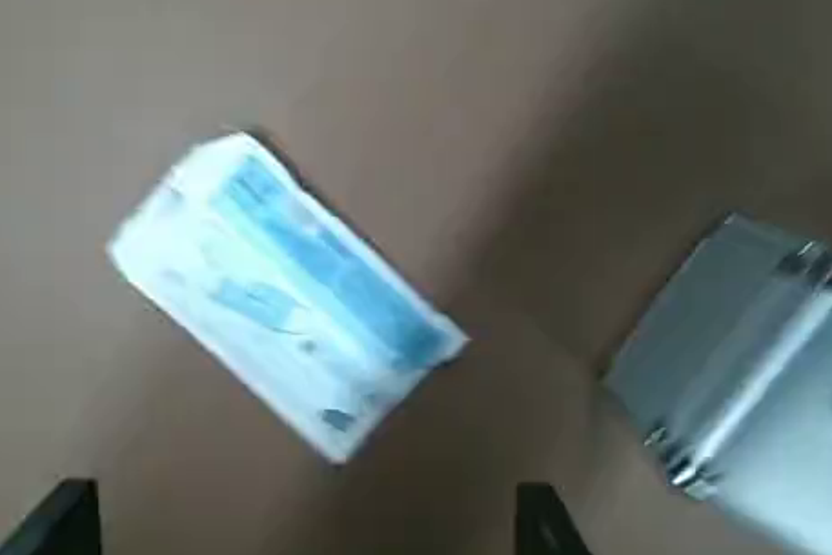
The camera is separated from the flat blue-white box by 51.6 cm.
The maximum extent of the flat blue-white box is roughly 24.3 cm.
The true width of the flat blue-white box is 13.9 cm.
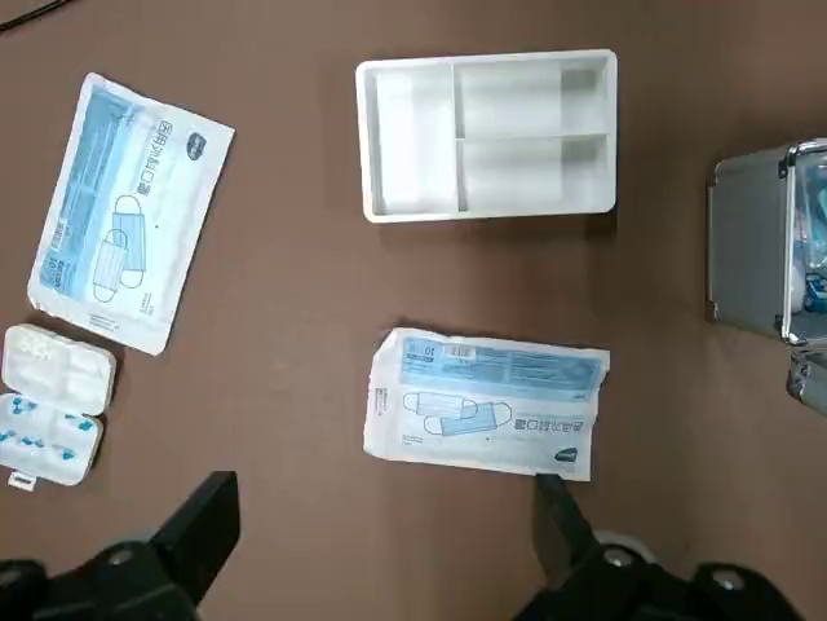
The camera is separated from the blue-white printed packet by 51.6 cm.
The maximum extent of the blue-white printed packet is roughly 24.0 cm.
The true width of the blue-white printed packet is 14.0 cm.
